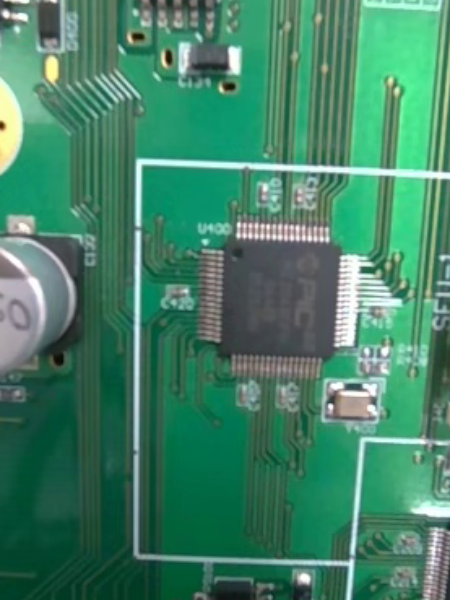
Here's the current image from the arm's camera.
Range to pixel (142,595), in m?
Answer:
0.059 m
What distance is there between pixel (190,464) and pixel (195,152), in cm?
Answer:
2.7 cm
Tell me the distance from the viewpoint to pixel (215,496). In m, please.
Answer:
0.058 m
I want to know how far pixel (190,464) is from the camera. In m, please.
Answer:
0.057 m
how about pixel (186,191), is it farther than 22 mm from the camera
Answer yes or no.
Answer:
Yes
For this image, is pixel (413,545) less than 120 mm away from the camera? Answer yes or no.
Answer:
Yes
